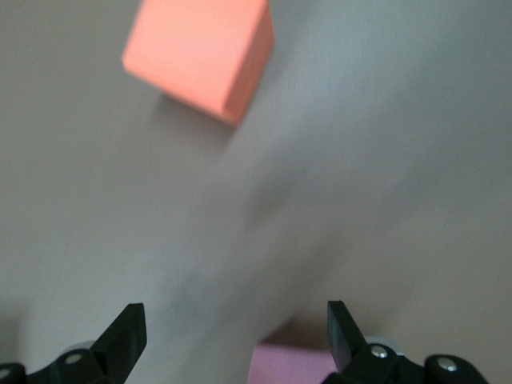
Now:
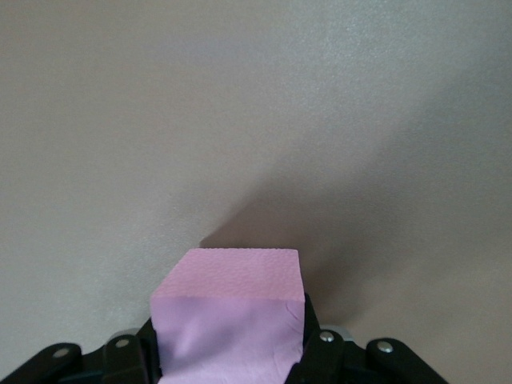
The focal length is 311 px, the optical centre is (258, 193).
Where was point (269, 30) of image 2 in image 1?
[273, 219]
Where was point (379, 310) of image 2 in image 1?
out of view
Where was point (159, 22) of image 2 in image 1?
[192, 214]
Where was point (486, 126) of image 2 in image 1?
[430, 279]
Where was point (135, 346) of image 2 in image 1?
on the gripper
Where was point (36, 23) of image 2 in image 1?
[100, 215]
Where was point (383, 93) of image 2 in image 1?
[357, 260]
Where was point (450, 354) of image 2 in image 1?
out of view
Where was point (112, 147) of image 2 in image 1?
[161, 300]
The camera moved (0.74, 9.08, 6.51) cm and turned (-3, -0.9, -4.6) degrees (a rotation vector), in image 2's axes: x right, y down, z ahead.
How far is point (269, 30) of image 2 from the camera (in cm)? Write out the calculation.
In image 1: (273, 219)
Lens distortion: small
Corrected for the turn = (273, 219) rotated by (3, 0.9, 4.6) degrees = (276, 204)
Shift in y = 204 − 30 = 174 px
Pixels from centre = 204 − 193 = 11 px
Depth = (focal length × move down − pixels from centre × move ahead) ÷ shift = (311 × 9.08 − 11 × 6.51) ÷ 174 = (2823.88 − 71.61) ÷ 174 = 2752.27 ÷ 174 = 15.8 cm
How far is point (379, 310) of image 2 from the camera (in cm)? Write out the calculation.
In image 1: out of view, so can't triangulate
Estimated depth ≈ 17.0 cm
